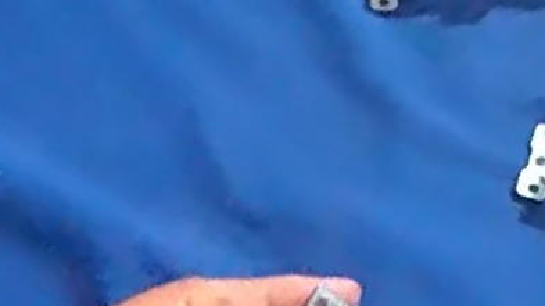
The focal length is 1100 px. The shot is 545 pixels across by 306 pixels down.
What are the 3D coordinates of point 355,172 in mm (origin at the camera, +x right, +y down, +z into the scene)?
(31, 7, 407)

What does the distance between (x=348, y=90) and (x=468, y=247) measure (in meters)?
0.08

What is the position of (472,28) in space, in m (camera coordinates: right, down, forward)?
(0.079, -0.050, 0.432)

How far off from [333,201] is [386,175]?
2.2 cm

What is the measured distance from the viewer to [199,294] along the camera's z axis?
0.30m

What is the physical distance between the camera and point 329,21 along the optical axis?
444 millimetres

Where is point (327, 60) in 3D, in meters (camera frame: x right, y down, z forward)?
(0.022, -0.037, 0.435)

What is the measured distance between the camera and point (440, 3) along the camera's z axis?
44.0 cm

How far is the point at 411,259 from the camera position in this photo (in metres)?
0.39

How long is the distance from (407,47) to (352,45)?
0.071 feet

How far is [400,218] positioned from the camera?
395 mm

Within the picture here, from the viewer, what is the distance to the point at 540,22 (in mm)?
431

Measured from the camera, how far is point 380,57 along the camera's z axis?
1.414ft

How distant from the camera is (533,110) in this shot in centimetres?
40.8

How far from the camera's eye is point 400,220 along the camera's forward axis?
0.40 metres

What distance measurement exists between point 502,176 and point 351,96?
0.07m

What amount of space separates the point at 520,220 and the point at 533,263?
0.054 feet

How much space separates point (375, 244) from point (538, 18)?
0.385 feet
